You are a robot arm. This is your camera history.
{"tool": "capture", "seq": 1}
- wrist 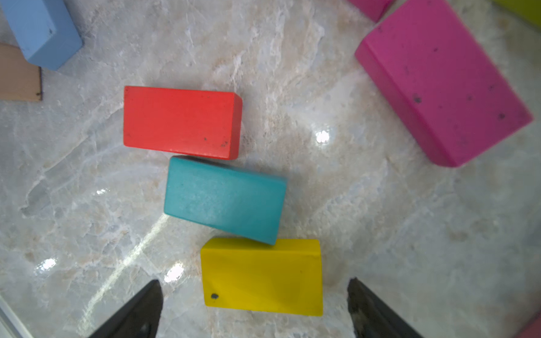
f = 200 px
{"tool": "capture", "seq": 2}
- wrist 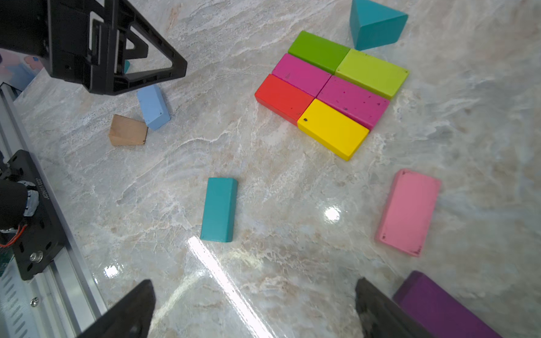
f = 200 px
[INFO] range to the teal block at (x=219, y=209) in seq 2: 8 inches
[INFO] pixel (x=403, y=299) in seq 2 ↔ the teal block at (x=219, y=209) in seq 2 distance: 7 inches
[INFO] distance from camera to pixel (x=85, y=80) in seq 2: 6 inches
